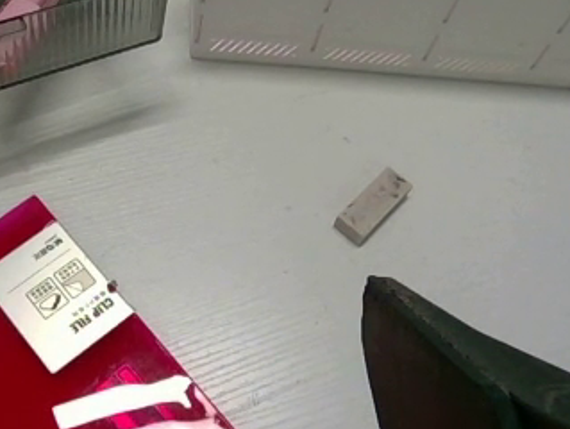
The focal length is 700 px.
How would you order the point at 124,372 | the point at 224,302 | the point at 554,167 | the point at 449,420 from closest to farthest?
the point at 449,420, the point at 124,372, the point at 224,302, the point at 554,167

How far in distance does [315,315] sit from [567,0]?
260mm

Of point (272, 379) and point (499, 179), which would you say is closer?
point (272, 379)

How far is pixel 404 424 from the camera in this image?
0.401ft

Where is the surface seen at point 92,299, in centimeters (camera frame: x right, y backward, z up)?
(-10.3, -36.5, -4.5)

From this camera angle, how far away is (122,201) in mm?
414

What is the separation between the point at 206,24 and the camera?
1.499 feet

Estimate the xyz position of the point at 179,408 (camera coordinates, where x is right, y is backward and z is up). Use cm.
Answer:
(-5.4, -35.1, -9.8)

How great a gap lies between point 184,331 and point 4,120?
17.9 cm

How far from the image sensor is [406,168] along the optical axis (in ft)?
1.55

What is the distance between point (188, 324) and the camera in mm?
383

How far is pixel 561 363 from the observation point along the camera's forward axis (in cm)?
42.3

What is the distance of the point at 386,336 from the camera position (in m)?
0.13

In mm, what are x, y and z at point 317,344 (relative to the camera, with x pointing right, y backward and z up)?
(17, -395, -72)

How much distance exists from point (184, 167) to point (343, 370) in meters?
0.15

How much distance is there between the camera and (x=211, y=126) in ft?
1.50

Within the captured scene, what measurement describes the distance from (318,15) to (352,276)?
171mm

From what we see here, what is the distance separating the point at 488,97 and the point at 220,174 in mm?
211

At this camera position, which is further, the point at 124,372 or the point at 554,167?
the point at 554,167

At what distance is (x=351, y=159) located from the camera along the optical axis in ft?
1.53

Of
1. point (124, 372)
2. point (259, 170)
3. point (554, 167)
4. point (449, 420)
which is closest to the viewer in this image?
point (449, 420)

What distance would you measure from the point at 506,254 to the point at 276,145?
158 millimetres
